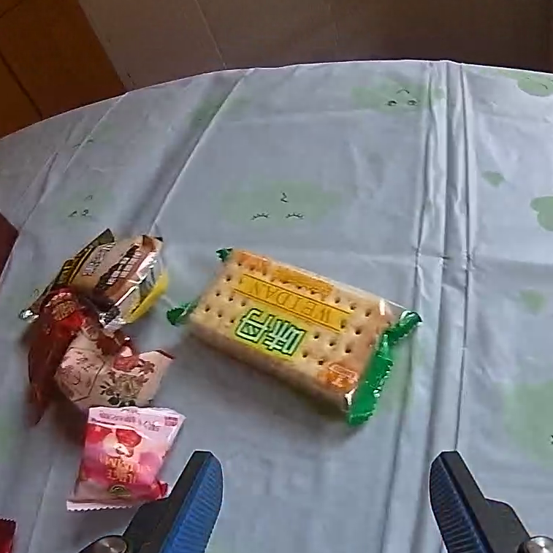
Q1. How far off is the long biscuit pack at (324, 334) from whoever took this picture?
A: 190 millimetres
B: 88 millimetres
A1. A

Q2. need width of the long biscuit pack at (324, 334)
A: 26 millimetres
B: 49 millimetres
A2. B

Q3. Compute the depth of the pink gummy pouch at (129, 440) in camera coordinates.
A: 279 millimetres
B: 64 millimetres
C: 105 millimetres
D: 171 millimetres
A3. D

